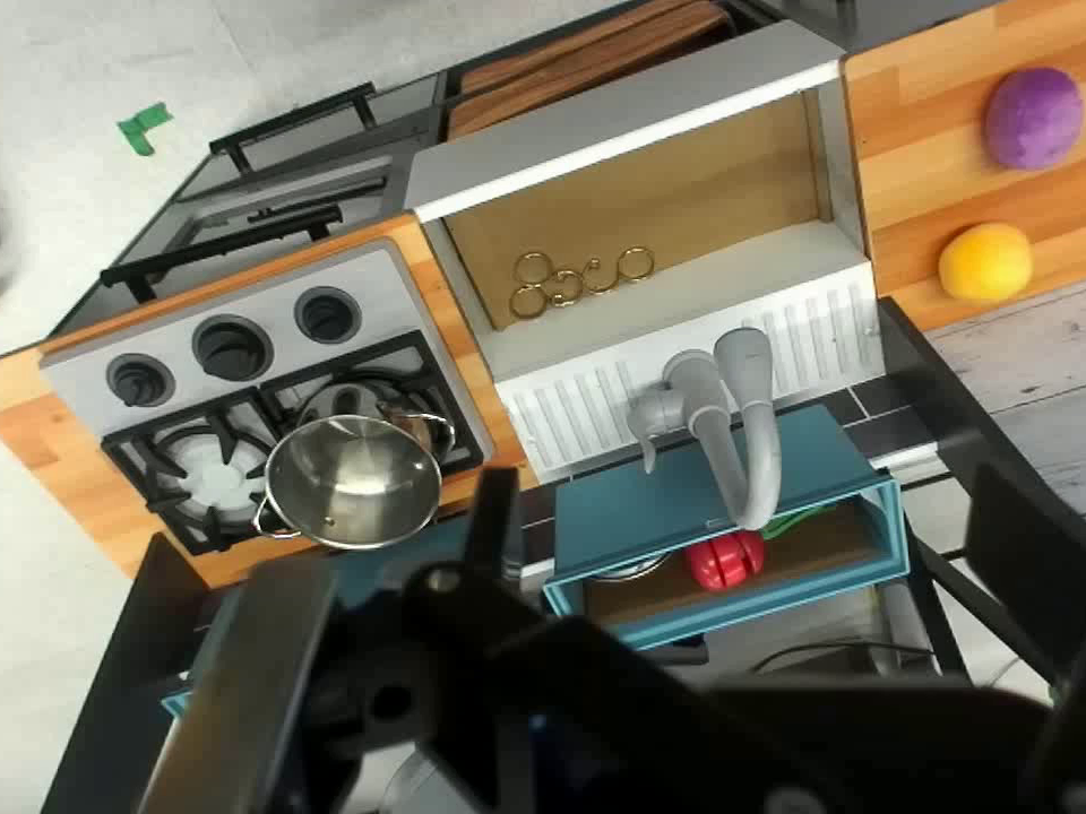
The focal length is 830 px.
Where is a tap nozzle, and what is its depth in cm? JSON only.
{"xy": [716, 442], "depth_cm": 62.3}
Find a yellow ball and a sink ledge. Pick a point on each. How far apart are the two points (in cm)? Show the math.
Yellow ball: pixel (985, 263), depth: about 63.7 cm
Sink ledge: pixel (824, 335), depth: about 69.4 cm
Offset across the image: about 12.0 cm
Depth offset = 69.4 - 63.7 = 5.7 cm
Total distance = sqrt(offset across the image^2 + depth offset^2) = sqrt(12.0^2 + 5.7^2) = 13.3 cm
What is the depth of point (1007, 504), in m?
0.148
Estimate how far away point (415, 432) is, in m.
0.644
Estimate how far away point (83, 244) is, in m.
1.188
